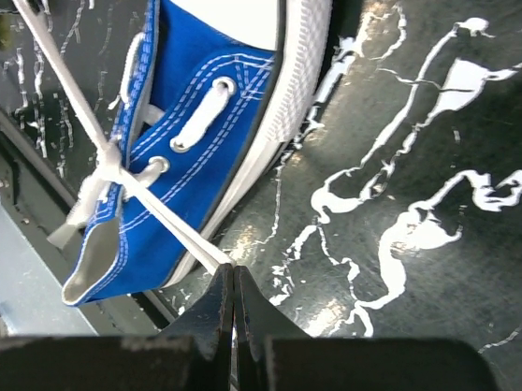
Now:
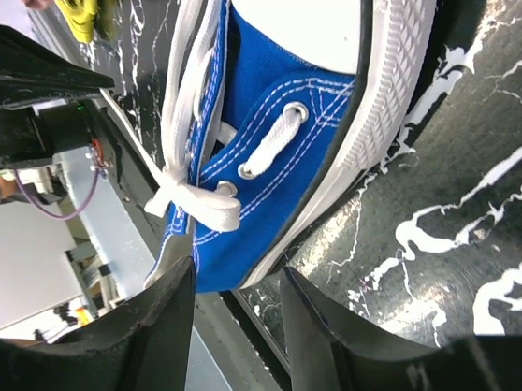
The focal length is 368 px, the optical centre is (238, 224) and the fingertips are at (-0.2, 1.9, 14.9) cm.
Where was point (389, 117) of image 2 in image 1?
[301, 92]
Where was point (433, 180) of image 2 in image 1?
[339, 148]
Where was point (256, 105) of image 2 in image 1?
[188, 79]
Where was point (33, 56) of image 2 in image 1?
out of view
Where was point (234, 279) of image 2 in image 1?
[160, 272]
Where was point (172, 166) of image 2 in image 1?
[102, 146]
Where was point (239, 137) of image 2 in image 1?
[171, 111]
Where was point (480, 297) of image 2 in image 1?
[383, 244]
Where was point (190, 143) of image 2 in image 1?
[119, 124]
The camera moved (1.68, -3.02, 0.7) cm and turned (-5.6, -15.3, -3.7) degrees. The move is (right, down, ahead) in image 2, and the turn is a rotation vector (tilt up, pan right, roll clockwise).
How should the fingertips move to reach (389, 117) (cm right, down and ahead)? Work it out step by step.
Same point in image 1: (301, 92)
Lens distortion: small
Corrected for the turn = (301, 92) rotated by (5.6, 15.3, 3.7) degrees = (426, 43)
Parallax in y = 43 - 117 = -74 px
Pixels from centre = 43 - 224 = -181 px
Depth = (focal length × move down - pixels from centre × move ahead) / parallax = (368 × (-3.02) - (-181) × 0.7) / (-74) = (-1111.36 - (-126.7)) / (-74) = -984.66 / (-74) = 13.3 cm
Right of the camera = (x - centre x) × depth / focal length = (389 - 238) × 13.3 / 368 = 5.5 cm
Down from the camera = (y - centre y) × depth / focal length = (117 - 224) × 13.3 / 368 = -3.9 cm
From the fingertips = (right, down, depth) - fingertips = (5.5, -3.9, 13.3) - (-0.2, 1.9, 14.9) = (5.7, -5.8, -1.6) cm
Between the fingers? no
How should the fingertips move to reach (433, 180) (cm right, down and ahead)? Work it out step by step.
Same point in image 1: (339, 148)
Lens distortion: small
Corrected for the turn = (339, 148) rotated by (5.6, 15.3, 3.7) degrees = (468, 109)
Parallax in y = 109 - 180 = -71 px
Pixels from centre = 109 - 224 = -115 px
Depth = (focal length × move down - pixels from centre × move ahead) / parallax = (368 × (-3.02) - (-115) × 0.7) / (-71) = (-1111.36 - (-80.5)) / (-71) = -1030.86 / (-71) = 14.5 cm
Right of the camera = (x - centre x) × depth / focal length = (433 - 238) × 14.5 / 368 = 7.7 cm
Down from the camera = (y - centre y) × depth / focal length = (180 - 224) × 14.5 / 368 = -1.7 cm
From the fingertips = (right, down, depth) - fingertips = (7.7, -1.7, 14.5) - (-0.2, 1.9, 14.9) = (7.9, -3.6, -0.4) cm
Between the fingers? no
